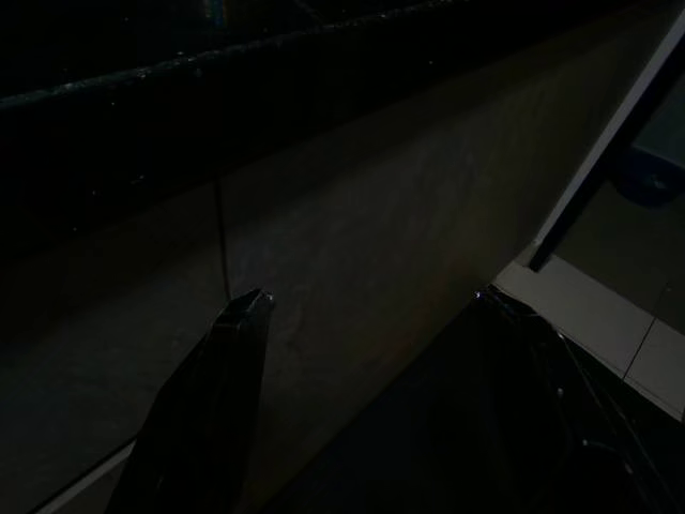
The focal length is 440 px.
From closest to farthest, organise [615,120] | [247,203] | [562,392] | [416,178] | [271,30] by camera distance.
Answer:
[562,392], [271,30], [247,203], [416,178], [615,120]

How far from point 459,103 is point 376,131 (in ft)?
0.34

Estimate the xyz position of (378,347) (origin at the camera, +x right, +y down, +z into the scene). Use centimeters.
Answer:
(4.8, 14.2, 61.8)

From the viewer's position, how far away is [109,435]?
25.9 centimetres

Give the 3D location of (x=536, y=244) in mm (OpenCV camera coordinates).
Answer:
(512, -6, 1155)

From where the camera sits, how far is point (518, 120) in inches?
18.72

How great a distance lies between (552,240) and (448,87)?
949 mm

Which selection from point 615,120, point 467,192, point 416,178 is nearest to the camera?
point 416,178

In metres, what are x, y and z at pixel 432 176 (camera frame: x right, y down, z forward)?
(0.079, -0.063, 0.389)

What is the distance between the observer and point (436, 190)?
0.41 metres

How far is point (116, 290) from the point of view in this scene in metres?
0.19

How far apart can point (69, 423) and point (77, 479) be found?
0.06m

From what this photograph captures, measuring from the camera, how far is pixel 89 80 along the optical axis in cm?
12.0

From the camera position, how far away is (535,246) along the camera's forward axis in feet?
3.80

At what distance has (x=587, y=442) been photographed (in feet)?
0.21

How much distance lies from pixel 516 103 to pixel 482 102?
0.287ft

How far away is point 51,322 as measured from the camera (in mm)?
179

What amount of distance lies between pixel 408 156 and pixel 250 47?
198 millimetres

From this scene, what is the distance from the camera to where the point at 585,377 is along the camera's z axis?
75 millimetres

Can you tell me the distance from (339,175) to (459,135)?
15.7 cm

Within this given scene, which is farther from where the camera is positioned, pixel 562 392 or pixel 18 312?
pixel 18 312

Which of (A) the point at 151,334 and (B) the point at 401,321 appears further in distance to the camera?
(B) the point at 401,321

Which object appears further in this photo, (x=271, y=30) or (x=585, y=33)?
(x=585, y=33)
